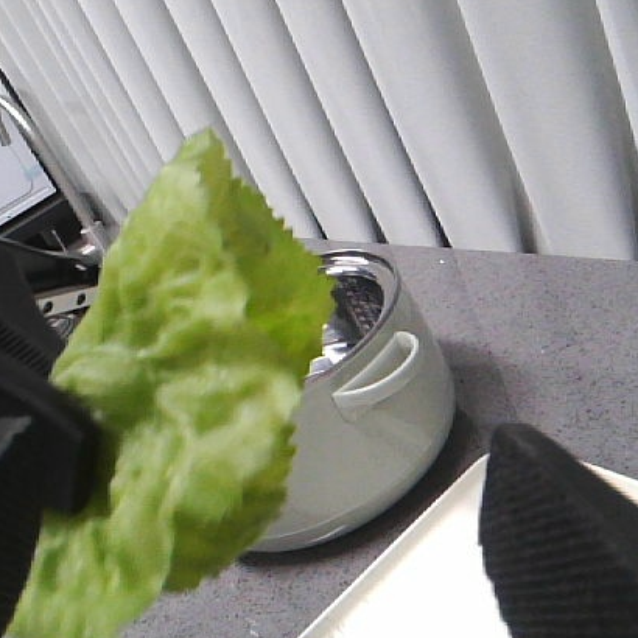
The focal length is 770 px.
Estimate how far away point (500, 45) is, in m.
0.677
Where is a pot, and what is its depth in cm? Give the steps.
Pixel: (377, 413)
Edges: (341, 535), (400, 282)
Span in the image = √((400 - 341)² + (535 - 282)²) = 260 px
True span ≈ 18.6 cm
Distance from the camera = focal length · true span / span in the image = 770 · 18.6 / 260 = 55.1 cm
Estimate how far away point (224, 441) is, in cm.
14.3
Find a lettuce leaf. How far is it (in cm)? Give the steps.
Pixel: (193, 347)
Edges: (120, 625), (233, 176)
Span in the image = √((233 - 120)² + (625 - 176)²) = 463 px
True span ≈ 9.0 cm
Distance from the camera = focal length · true span / span in the image = 770 · 9.0 / 463 = 15.0 cm
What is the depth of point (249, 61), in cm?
95.1
